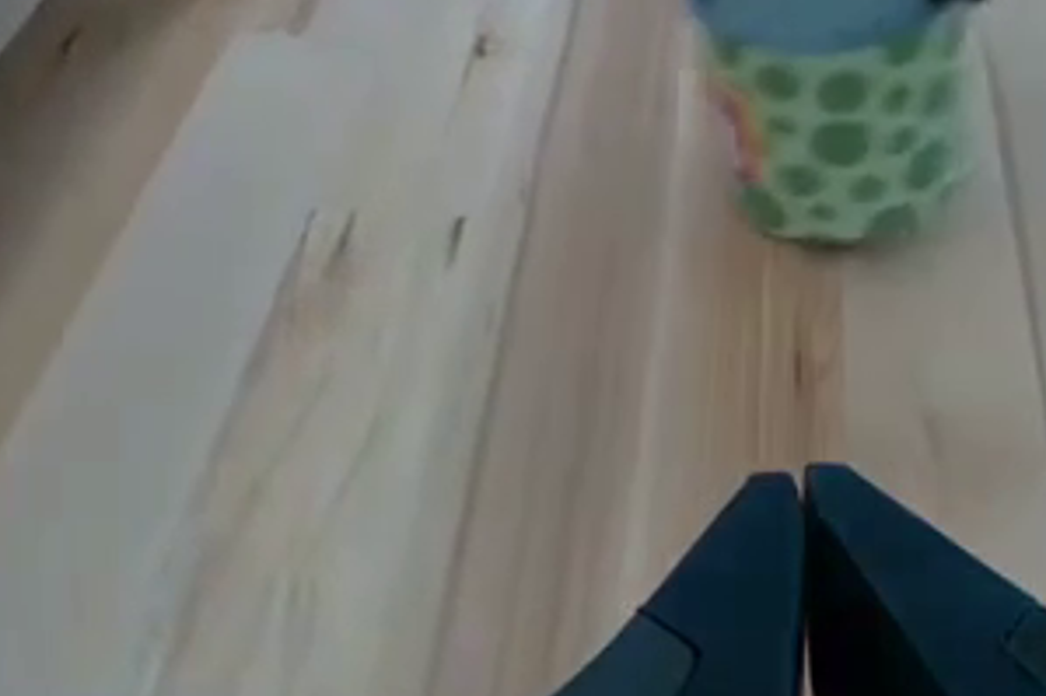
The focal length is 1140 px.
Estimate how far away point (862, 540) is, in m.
0.087
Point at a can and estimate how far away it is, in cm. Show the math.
Pixel: (830, 47)
Endpoints: (709, 87), (961, 43)
Span in pixels = √((961 − 709)² + (87 − 43)²) = 256 px
Physical span ≈ 5.5 cm
Distance from the camera = focal length × physical span ÷ span in pixels = 1140 × 5.5 ÷ 256 = 24.5 cm
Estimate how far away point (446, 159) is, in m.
0.290
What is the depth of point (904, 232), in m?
0.277
